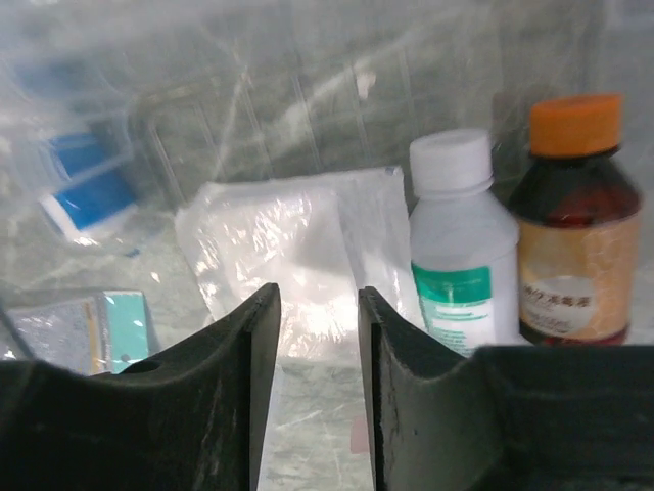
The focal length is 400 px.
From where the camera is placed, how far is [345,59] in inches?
6.40

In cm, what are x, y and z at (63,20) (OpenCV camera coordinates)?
(-10.9, -8.9, 16.0)

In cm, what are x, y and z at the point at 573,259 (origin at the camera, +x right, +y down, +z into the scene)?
(8.8, 0.6, 14.7)

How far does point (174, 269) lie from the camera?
0.206m

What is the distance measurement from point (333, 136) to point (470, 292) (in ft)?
0.283

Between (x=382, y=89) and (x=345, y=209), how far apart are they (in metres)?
0.053

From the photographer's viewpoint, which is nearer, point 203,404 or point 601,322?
point 203,404

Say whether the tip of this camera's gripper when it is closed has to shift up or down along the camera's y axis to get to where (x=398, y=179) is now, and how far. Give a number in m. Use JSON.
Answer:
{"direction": "up", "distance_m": 0.045}

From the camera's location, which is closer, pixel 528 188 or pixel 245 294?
pixel 528 188

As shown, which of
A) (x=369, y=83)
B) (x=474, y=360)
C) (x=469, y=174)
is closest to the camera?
(x=474, y=360)

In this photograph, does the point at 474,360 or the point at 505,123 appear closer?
the point at 474,360

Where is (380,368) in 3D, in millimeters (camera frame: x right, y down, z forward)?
(8, 22, 71)

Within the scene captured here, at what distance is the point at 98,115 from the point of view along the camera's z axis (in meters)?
0.175

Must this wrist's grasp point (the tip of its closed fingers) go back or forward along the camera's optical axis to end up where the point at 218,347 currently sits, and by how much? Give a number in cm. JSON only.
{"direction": "back", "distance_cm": 6.4}

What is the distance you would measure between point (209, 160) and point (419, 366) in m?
0.143

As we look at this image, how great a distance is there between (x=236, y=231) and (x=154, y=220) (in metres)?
0.041

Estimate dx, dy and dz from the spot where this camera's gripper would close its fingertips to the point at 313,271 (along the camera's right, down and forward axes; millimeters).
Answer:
(-7, -3, 44)

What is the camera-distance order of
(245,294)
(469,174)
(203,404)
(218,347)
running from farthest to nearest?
1. (245,294)
2. (469,174)
3. (218,347)
4. (203,404)

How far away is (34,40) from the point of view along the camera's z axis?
16.4 cm

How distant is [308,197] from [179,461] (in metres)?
0.133

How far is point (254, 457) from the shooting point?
0.101 m

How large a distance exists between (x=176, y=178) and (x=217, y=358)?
0.426 feet

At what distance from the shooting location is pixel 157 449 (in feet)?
0.179

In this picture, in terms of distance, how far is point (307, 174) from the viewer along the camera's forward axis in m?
0.183

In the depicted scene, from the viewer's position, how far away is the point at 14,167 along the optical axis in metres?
0.186

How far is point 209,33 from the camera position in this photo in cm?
16.0

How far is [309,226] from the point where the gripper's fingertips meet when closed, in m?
0.044
